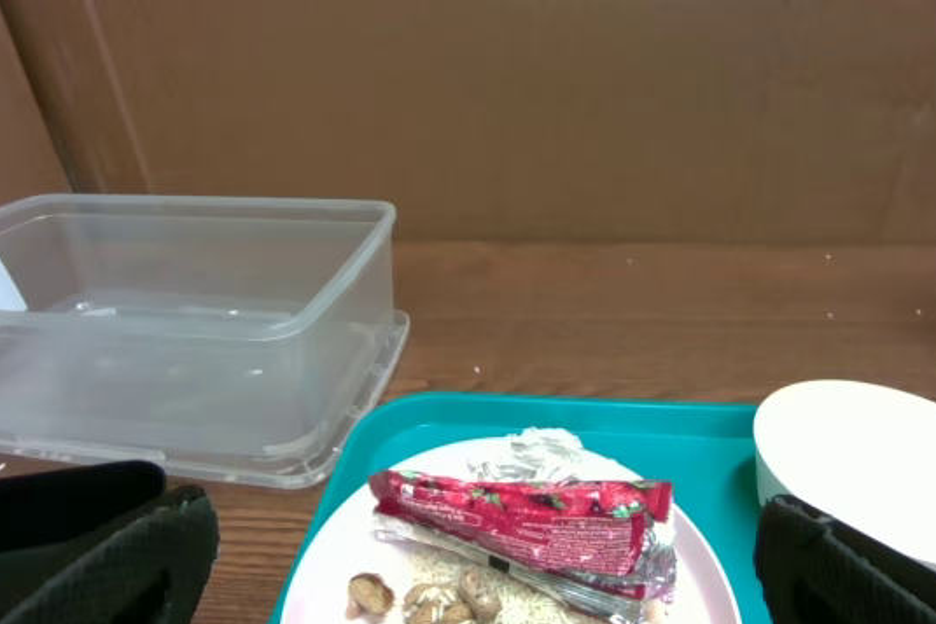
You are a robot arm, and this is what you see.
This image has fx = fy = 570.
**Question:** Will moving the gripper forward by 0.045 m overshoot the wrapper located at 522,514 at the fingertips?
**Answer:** no

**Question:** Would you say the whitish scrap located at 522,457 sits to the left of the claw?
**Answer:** no

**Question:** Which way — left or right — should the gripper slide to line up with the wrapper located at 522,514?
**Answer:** right

